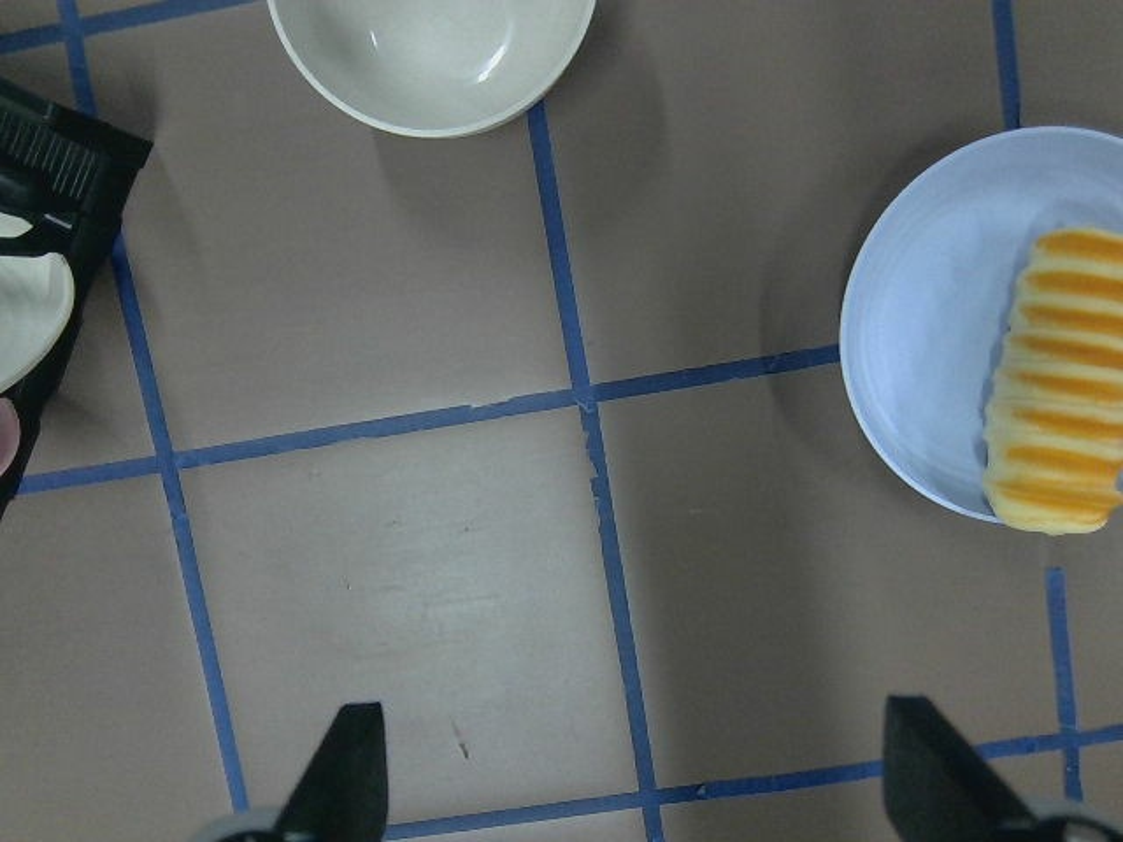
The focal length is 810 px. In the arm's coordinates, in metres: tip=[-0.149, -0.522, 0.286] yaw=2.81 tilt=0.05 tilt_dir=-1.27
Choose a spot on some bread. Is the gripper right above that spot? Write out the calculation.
Bread: at (1055, 407)
Going straight down, the gripper lands at: (607, 486)
Gap right in the image ~ 0.216 m
Gap up in the image ~ 0.043 m
Image right, in the arm's axes = (cos(yaw), sin(yaw)) = (cos(2.81), sin(2.81)) = (-0.946, 0.326)
Image up, in the arm's axes = (-sin(yaw), cos(yaw)) = (-0.326, -0.946)
Move = gap right * image right + gap up * image up = 0.216 * (-0.946, 0.326) + 0.043 * (-0.326, -0.946) = (-0.218, 0.030) m
Target = tip + move = (-0.149, -0.522) + (-0.218, 0.030) = (-0.367, -0.492) m
Length of the move = sqrt((-0.218)**2 + 0.030**2) = 0.220 m
Lined up (within 0.02 m)? 0.220 >= 0.02, so no
